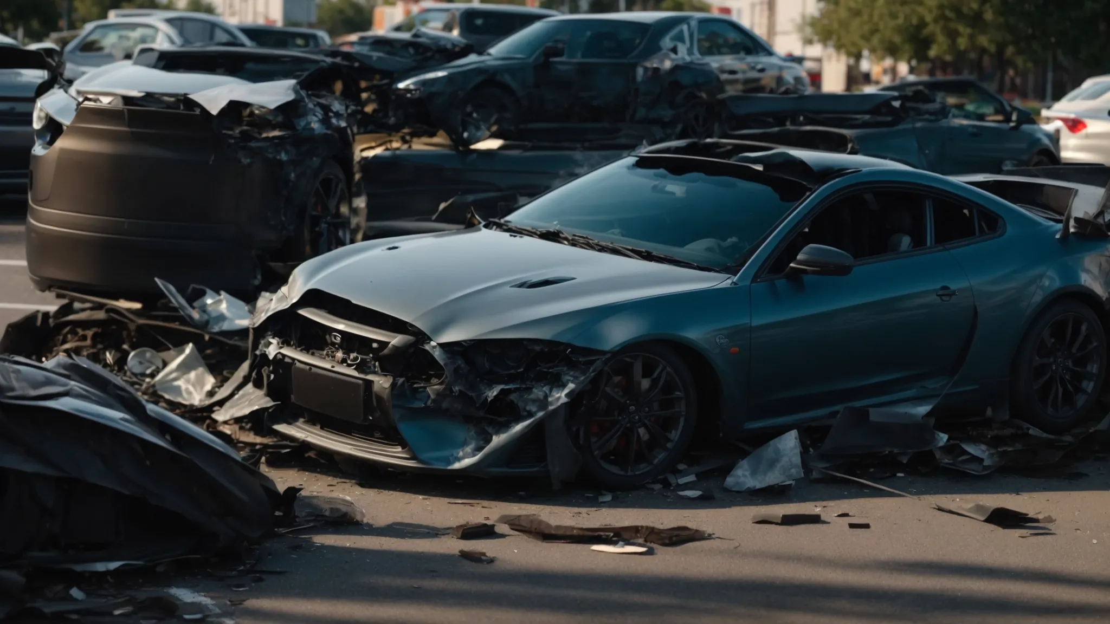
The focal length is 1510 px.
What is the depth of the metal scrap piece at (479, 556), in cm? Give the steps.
Edges: (458, 553), (495, 559)
Real size ≈ 13.2 cm
Apparent size = √((495 − 458)² + (559 − 553)²) = 37 px
Depth = focal length × real size / apparent size = 1510 × 13.2 / 37 = 538.7 cm
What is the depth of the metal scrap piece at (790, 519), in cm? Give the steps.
Edges: (751, 518), (821, 519)
Real size ≈ 27.9 cm
Apparent size = √((821 − 751)² + (519 − 518)²) = 70 px
Depth = focal length × real size / apparent size = 1510 × 27.9 / 70 = 601.8 cm
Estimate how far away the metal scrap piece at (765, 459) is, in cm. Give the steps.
Edges: (723, 486), (801, 449)
Real size ≈ 36.9 cm
Apparent size = √((801 − 723)² + (486 − 449)²) = 86 px
Depth = focal length × real size / apparent size = 1510 × 36.9 / 86 = 647.9 cm
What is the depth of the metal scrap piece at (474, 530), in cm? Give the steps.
Edges: (451, 532), (495, 529)
Real size ≈ 16.2 cm
Apparent size = √((495 − 451)² + (532 − 529)²) = 44 px
Depth = focal length × real size / apparent size = 1510 × 16.2 / 44 = 556.0 cm
